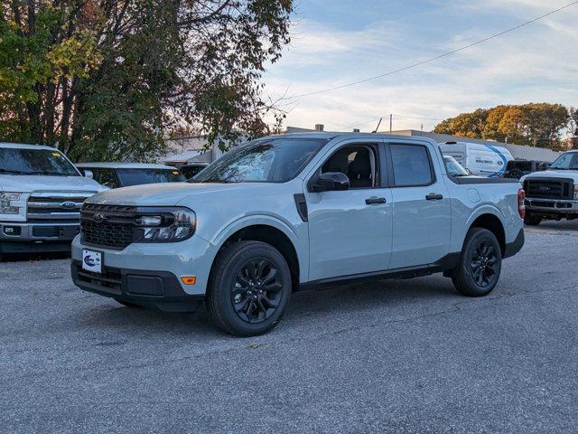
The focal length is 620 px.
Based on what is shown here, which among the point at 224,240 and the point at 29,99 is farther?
the point at 29,99

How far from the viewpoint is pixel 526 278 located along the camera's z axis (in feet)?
28.3

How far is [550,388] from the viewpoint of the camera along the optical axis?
13.9ft

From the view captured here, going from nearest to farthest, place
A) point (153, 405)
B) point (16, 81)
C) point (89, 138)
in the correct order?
point (153, 405) → point (16, 81) → point (89, 138)

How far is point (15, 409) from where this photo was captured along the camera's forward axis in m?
3.66

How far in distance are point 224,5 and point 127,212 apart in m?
13.3

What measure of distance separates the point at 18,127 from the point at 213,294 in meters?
13.2

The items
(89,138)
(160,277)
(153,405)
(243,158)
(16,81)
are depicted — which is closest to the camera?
(153,405)

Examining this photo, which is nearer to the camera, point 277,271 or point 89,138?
point 277,271

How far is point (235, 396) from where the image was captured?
394 centimetres

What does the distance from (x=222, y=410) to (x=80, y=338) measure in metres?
1.99

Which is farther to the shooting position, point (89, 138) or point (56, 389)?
point (89, 138)

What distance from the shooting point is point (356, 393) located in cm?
404

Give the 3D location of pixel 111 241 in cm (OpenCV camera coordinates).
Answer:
(-151, 21, 526)

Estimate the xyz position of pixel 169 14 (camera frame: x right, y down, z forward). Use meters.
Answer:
(-2.96, -5.01, 15.32)

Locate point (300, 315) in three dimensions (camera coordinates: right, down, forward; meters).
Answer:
(0.11, 0.98, 6.19)

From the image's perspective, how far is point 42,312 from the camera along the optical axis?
613cm

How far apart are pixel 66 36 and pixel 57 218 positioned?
678 centimetres

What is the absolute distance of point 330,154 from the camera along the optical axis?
598cm

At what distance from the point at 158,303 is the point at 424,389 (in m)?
2.16

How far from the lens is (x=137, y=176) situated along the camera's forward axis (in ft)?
38.4

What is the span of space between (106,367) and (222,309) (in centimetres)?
102

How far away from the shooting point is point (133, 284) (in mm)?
4941
